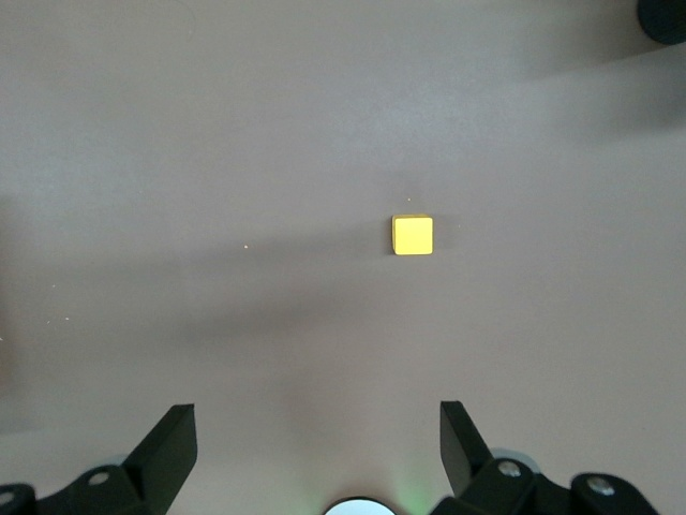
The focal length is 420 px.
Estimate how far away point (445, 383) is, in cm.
64.7
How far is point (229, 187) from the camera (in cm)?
59.4
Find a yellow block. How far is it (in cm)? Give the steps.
Position in the image: (413, 230)
Edge pixels: (392, 234), (432, 234)
Apparent size = 432 − 392 = 40 px
Real size ≈ 5.2 cm
Distance = focal length × real size / apparent size = 420 × 5.2 / 40 = 54.6 cm
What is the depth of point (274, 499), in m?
0.70
